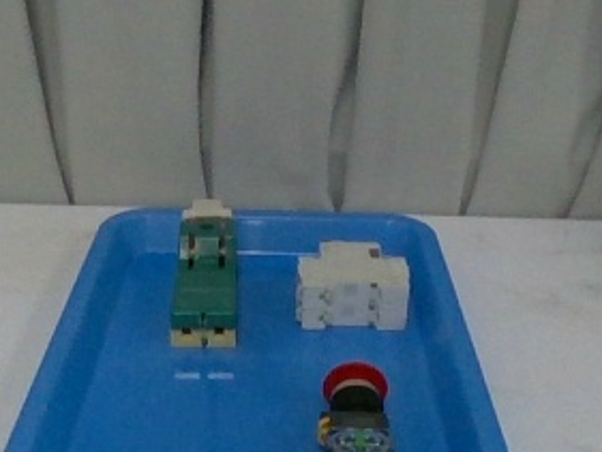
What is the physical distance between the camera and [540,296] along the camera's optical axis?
25.72 inches

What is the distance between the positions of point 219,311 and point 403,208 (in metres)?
0.247

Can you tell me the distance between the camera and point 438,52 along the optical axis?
2.217ft

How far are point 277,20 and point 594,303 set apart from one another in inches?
12.66

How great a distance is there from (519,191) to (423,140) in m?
0.101

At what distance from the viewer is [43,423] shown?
44.9 cm

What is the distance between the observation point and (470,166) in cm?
74.4

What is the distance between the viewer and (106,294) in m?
0.597

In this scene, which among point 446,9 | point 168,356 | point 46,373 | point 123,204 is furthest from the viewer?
point 123,204

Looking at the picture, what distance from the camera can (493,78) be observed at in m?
0.703

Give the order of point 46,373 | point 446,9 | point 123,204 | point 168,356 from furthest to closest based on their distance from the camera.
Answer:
point 123,204 → point 446,9 → point 168,356 → point 46,373

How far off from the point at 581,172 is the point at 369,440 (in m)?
0.392

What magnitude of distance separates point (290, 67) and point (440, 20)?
119 millimetres

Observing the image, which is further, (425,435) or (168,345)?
(168,345)

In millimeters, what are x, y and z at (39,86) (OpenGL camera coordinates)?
(-210, 111, -687)

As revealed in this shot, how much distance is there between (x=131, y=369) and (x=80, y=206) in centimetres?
24.1

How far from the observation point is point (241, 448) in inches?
19.13

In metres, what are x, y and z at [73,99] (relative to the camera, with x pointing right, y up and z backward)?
(-0.184, 0.102, -0.694)

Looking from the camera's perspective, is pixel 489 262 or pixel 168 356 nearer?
pixel 168 356

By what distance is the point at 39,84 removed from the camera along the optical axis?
687 millimetres

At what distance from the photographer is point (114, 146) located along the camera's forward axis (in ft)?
2.357

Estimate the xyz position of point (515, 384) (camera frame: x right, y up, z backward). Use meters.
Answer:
(0.138, -0.103, -0.554)

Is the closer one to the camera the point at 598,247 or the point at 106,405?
the point at 106,405
